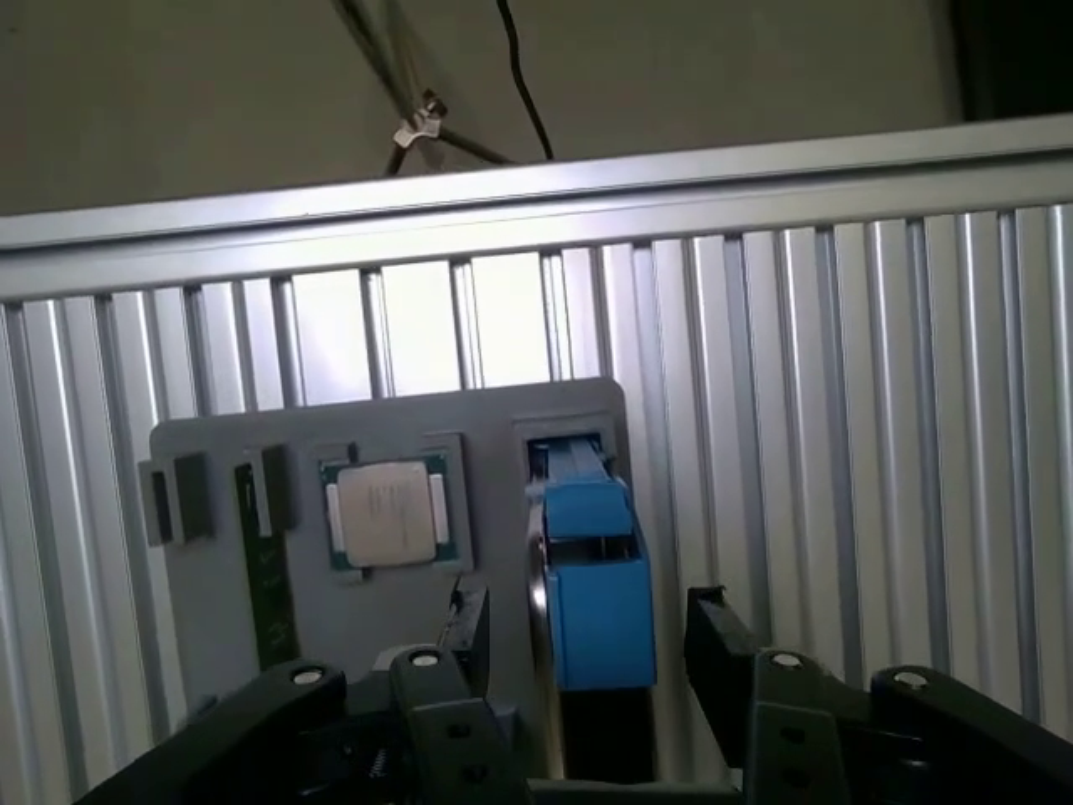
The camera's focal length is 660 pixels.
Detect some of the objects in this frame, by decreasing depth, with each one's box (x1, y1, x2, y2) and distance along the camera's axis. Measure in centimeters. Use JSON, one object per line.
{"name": "gray plastic tray", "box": [141, 379, 629, 770], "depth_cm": 28.5}
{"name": "green RAM module", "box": [235, 465, 300, 671], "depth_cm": 26.9}
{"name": "blue plastic connector", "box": [538, 438, 656, 691], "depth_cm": 13.1}

